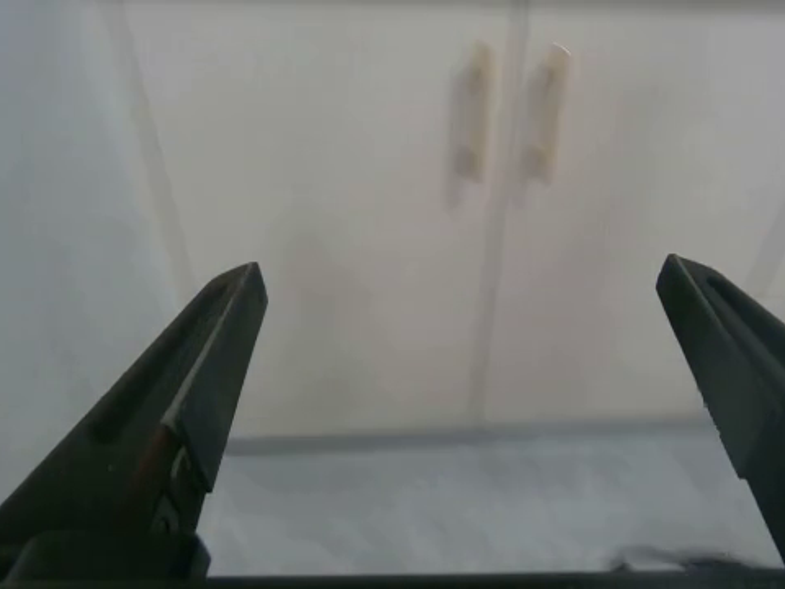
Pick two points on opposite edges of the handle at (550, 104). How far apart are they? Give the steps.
Actual size ≈ 15.2 cm
Edge pixels: (539, 178), (559, 47)
Size in pixels = √((559 - 539)² + (178 - 47)²) = 133 px
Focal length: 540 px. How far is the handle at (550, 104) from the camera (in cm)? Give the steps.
Depth = focal length × actual size / size in pixels = 540 × 15.2 / 133 = 61.7 cm
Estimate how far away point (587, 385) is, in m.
0.91
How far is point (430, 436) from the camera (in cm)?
101.0
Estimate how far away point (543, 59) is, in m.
0.60
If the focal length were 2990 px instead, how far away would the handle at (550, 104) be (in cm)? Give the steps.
Depth = focal length × actual size / size in pixels = 2990 × 15.2 / 133 = 341.7 cm
